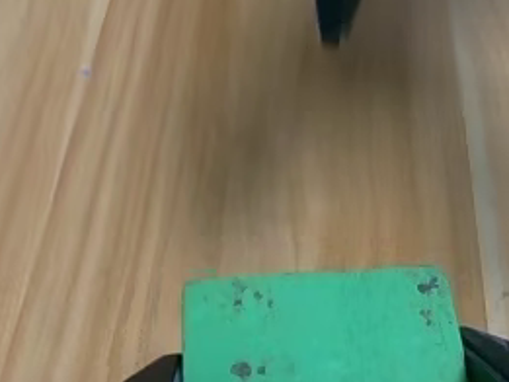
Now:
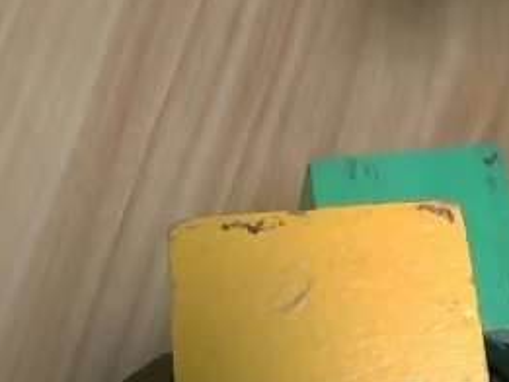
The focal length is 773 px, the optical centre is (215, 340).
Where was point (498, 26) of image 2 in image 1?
[355, 179]
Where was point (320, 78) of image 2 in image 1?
[183, 257]
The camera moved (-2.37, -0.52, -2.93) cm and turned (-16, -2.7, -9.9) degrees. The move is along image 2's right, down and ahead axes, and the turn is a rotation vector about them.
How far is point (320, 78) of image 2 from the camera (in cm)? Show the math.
In image 1: (183, 257)
Lens distortion: small
Corrected for the turn = (183, 257) rotated by (16, 2.7, 9.9) degrees = (254, 25)
Parallax in x = 254 - 320 = -66 px
Pixels from centre = 254 - 215 = 39 px
Depth = (focal length * move right - pixels from centre * move ahead) / parallax = (773 * (-2.37) - 39 * (-2.93)) / (-66) = (-1832.01 - (-114.27)) / (-66) = -1717.74 / (-66) = 26.0 cm
